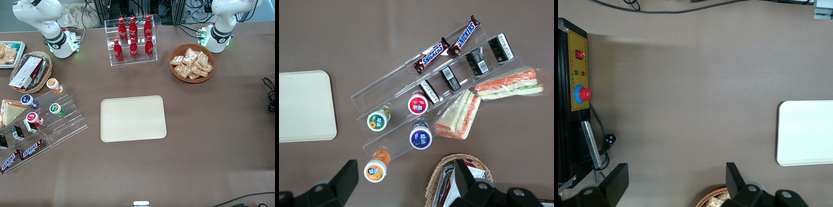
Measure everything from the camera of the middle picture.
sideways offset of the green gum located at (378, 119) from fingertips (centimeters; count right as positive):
-10
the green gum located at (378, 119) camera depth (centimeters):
46
